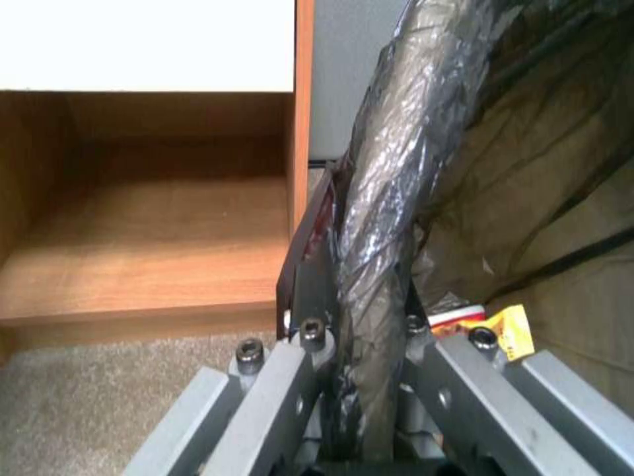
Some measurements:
Operator: Say the depth of pixel <47, 118>. Reply in plain English.
Robot: The depth is 49.9 centimeters.
Operator: Which is nearer in depth, pixel <59, 283> or pixel <188, 80>? Reply in plain English.
Robot: It's pixel <188, 80>.
Operator: Estimate the distance between the camera and pixel <65, 26>. Reply in plain English.
Robot: About 18.3 centimeters from the camera.
Operator: What distance is pixel <96, 207> from the camera at? Reply in plain English.
Robot: Around 48.8 centimeters.
Operator: what depth is pixel <233, 221> at
Reply in plain English.
Robot: It's roughly 49.6 centimeters from the lens.
